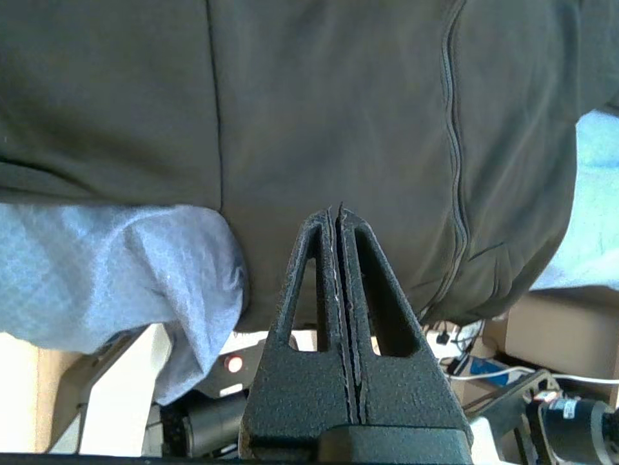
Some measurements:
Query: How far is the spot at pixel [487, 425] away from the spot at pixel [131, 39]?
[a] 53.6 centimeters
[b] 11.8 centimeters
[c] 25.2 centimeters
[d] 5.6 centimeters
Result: a
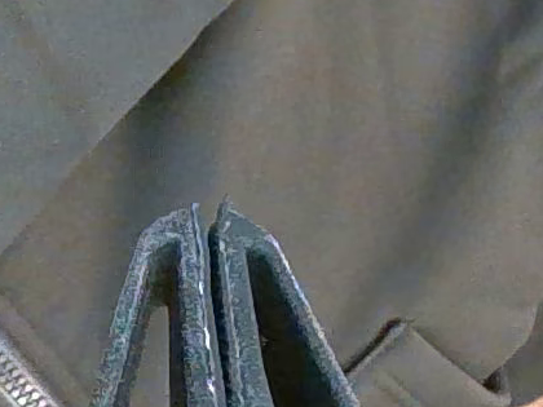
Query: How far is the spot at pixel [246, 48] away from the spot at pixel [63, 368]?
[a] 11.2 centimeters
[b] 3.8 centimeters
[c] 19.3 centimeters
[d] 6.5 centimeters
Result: a
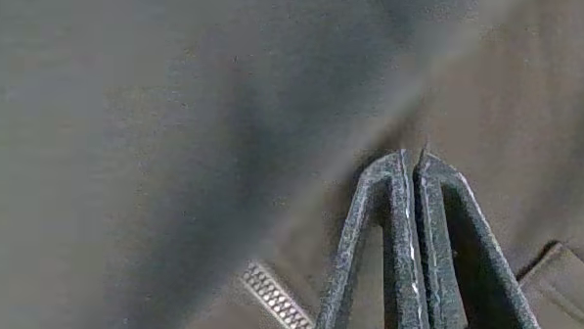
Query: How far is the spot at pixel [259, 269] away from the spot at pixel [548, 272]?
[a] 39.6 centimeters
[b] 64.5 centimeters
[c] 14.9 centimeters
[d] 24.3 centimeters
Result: c
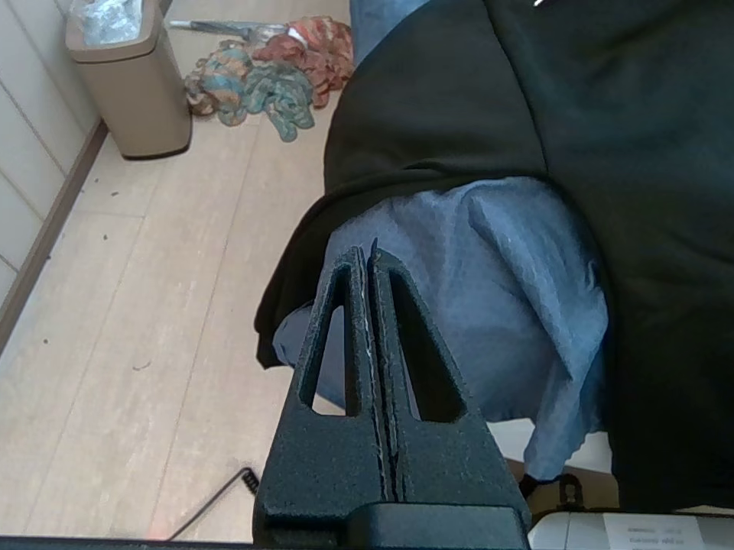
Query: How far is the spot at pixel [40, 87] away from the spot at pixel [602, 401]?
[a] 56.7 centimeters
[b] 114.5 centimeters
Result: b
